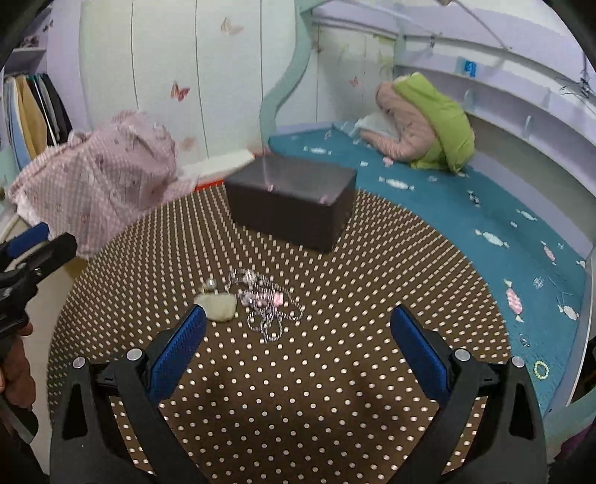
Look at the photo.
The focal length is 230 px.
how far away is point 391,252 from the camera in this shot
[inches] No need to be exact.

10

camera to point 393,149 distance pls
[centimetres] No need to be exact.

113

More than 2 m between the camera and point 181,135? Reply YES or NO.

NO.

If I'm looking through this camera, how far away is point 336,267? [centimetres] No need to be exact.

25

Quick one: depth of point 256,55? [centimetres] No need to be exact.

105

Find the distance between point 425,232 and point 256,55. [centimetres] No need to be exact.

144

